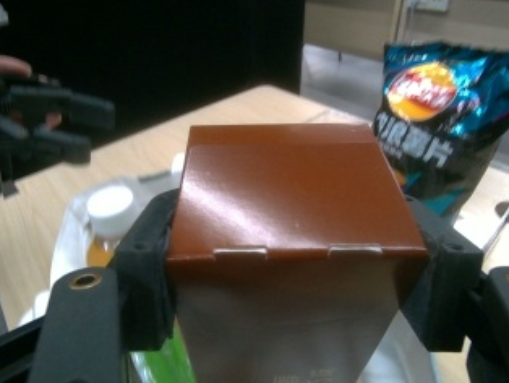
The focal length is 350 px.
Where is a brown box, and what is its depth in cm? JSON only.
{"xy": [297, 257], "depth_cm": 7.2}
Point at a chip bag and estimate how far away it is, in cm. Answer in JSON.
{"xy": [451, 101], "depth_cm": 31.0}
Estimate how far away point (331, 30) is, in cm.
183.5
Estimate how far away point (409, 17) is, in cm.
153.0
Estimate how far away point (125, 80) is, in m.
1.360
